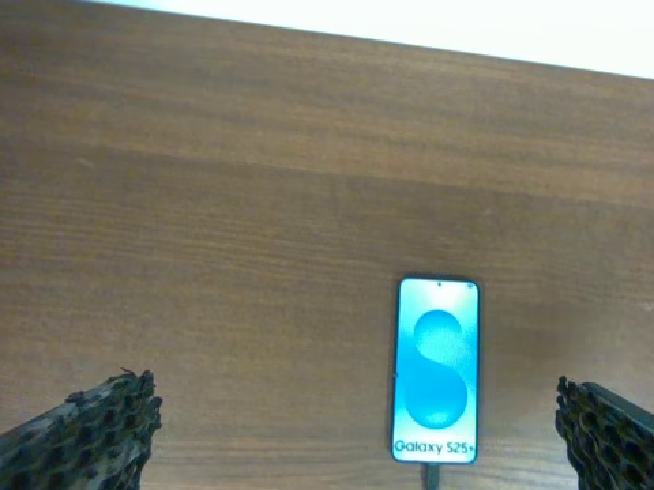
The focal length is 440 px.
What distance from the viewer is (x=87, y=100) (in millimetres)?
435

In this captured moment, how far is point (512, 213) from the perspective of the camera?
421mm

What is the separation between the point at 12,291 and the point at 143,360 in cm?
12.6

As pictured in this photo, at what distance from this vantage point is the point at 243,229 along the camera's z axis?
41.4 centimetres

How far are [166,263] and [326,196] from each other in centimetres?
15.5

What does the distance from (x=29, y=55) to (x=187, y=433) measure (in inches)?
14.98

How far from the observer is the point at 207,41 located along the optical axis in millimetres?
449

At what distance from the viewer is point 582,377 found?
392 millimetres

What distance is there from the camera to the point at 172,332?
395mm

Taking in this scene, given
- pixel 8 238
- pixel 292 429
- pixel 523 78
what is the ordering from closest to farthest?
pixel 292 429 < pixel 8 238 < pixel 523 78

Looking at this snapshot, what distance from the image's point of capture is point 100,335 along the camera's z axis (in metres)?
0.394

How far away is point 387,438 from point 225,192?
26.5 cm

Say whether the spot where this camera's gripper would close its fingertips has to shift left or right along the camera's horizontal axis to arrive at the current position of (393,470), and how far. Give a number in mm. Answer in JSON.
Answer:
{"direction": "right", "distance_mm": 49}

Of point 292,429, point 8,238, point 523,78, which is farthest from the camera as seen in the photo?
point 523,78

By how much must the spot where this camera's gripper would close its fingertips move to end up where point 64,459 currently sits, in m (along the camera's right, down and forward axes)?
(-0.051, 0.001, -0.018)

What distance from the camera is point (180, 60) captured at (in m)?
0.444

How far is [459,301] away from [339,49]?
0.913 feet

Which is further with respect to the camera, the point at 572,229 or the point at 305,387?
the point at 572,229

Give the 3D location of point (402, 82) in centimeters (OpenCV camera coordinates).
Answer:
(7.7, -16.6, 44.5)

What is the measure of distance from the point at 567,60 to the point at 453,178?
0.613 feet

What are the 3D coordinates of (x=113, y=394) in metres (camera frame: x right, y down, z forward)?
(-0.041, 0.029, 0.089)

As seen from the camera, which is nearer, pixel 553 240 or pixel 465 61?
pixel 553 240

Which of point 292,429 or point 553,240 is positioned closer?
point 292,429

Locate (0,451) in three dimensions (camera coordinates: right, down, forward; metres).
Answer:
(-0.046, 0.029, 0.067)

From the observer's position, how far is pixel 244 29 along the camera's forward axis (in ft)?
1.483

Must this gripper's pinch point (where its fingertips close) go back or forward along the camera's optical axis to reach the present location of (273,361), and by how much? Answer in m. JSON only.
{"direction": "forward", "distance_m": 0.297}

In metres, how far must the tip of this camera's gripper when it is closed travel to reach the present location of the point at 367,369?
0.307
